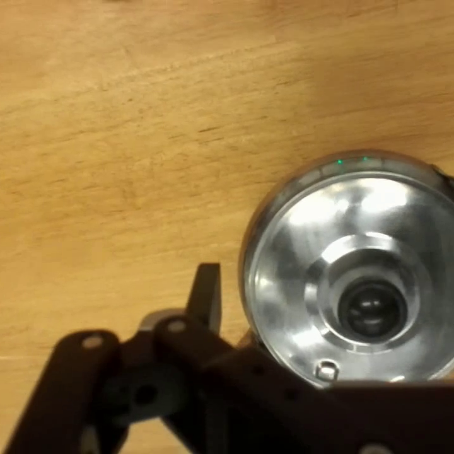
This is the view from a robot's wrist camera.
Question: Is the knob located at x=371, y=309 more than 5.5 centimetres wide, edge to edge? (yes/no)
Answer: No

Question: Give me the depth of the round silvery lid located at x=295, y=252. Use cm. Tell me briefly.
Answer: The range from the camera to the round silvery lid located at x=295, y=252 is 17.9 centimetres.

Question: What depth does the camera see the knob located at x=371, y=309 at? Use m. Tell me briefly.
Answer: The camera is separated from the knob located at x=371, y=309 by 0.168 metres.

